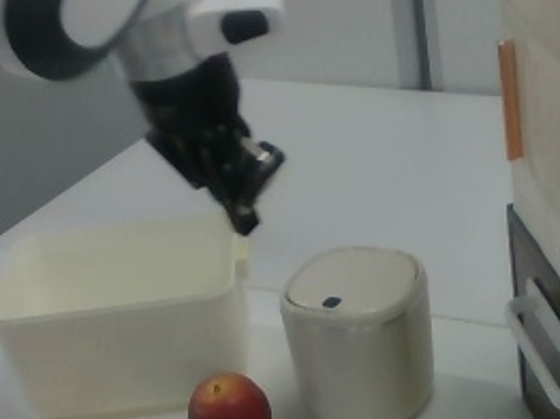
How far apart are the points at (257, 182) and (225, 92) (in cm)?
7.2
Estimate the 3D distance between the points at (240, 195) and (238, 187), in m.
0.014
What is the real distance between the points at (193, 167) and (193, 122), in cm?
7.4
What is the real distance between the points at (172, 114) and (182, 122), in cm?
1.0
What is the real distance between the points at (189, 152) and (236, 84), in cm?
7.1
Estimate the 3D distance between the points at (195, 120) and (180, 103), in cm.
1.8
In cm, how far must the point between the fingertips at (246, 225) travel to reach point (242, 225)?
1.6
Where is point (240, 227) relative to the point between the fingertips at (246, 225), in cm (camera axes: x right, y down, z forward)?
-0.4, 0.4, -1.6
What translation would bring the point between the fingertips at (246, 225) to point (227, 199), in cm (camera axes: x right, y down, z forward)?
-1.1, -1.5, -4.2
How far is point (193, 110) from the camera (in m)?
0.917
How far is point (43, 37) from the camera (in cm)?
76.4
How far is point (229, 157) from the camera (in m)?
0.962
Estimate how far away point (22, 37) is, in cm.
76.1
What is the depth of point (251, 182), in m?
0.968
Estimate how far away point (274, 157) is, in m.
0.956
